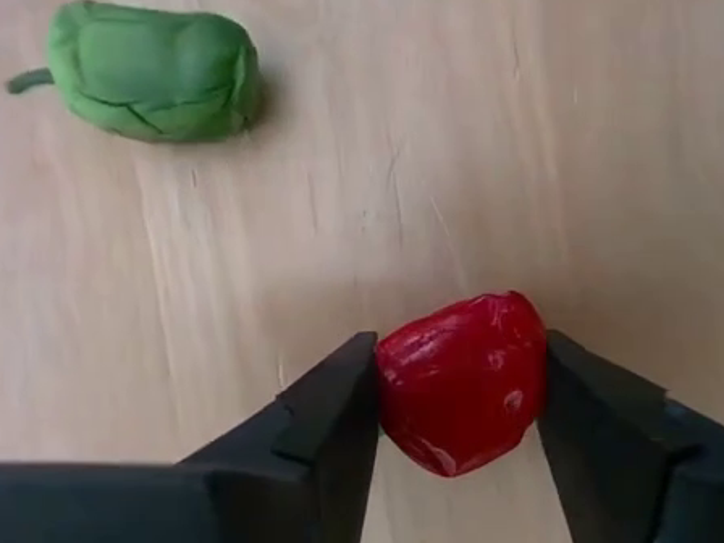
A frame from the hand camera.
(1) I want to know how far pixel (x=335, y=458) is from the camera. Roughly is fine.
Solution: 7 cm
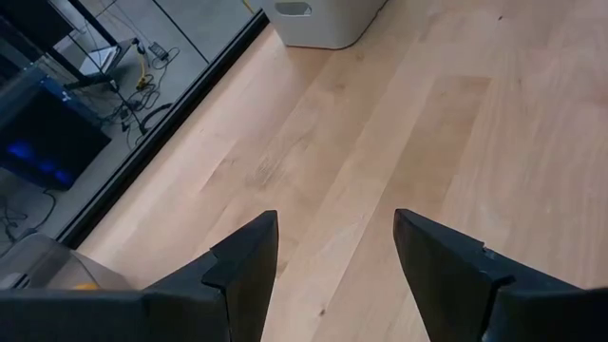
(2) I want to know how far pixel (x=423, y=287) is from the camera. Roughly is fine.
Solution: 8 cm
